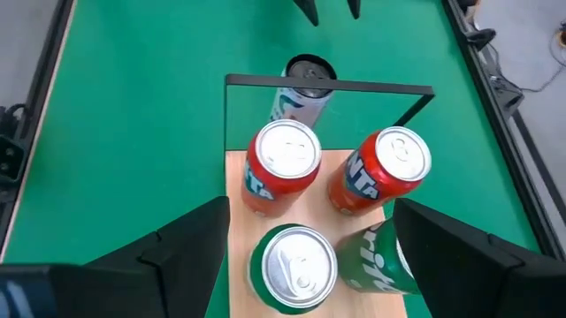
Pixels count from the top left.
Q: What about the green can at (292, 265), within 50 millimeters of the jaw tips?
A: No.
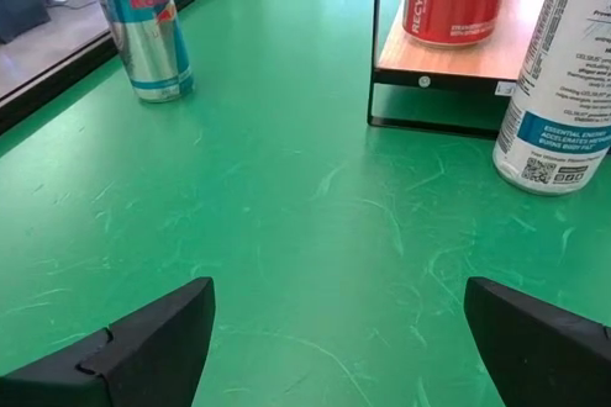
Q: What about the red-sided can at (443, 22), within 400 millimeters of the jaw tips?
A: Yes.
